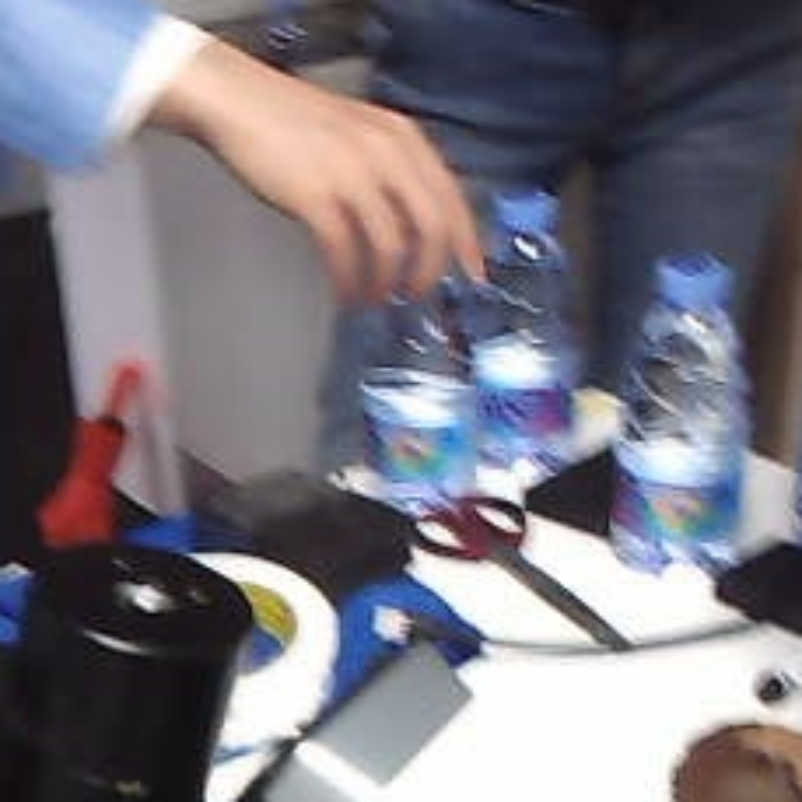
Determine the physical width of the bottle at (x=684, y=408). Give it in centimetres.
6.1 cm.

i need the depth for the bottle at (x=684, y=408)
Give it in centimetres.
79.8 cm.

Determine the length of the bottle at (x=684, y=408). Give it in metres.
0.157 m.

